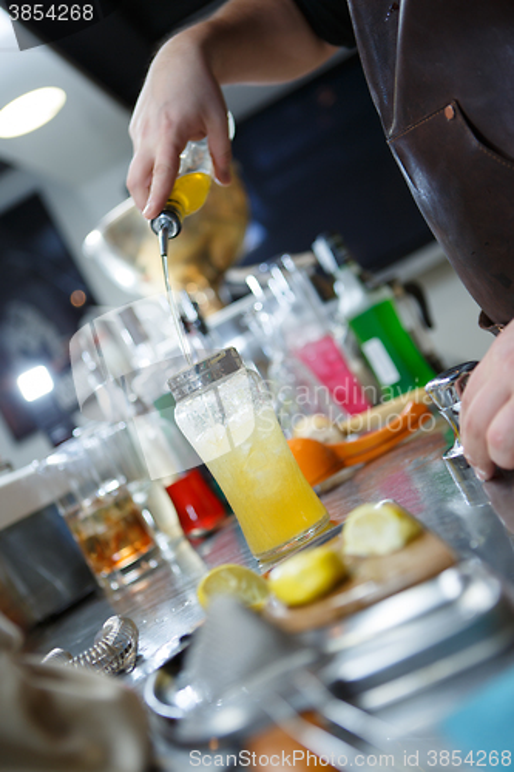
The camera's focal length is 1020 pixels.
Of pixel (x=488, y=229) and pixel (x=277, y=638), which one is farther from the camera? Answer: pixel (x=488, y=229)
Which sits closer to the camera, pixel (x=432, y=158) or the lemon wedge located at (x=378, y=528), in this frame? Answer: the lemon wedge located at (x=378, y=528)
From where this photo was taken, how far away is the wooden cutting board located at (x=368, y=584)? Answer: 72.6 cm
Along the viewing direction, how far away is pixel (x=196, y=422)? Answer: 114.7 cm
